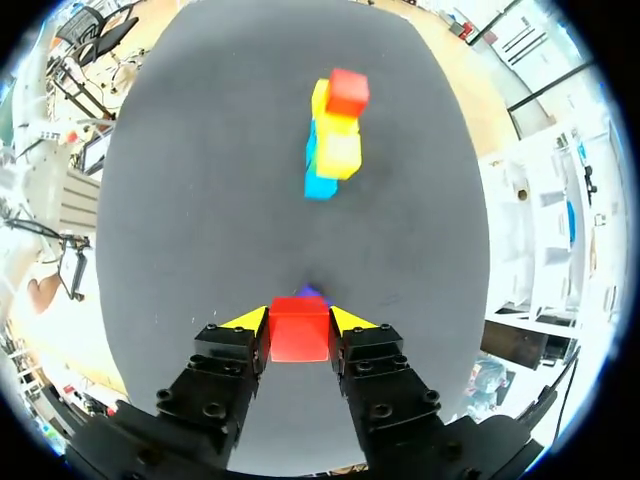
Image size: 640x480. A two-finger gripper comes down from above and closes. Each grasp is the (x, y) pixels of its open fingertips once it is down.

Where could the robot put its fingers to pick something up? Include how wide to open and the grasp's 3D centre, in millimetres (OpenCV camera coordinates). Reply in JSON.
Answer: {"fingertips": [[310, 115], [369, 123]], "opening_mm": 54, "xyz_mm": [30, -100, 164]}

